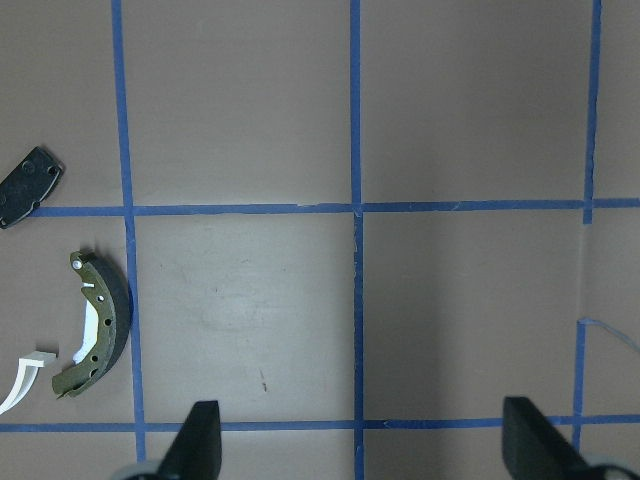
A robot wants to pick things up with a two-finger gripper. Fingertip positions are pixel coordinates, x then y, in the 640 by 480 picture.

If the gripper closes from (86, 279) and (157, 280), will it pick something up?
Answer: No

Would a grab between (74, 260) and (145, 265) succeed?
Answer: No

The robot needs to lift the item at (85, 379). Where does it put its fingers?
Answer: [[78, 321], [138, 333]]

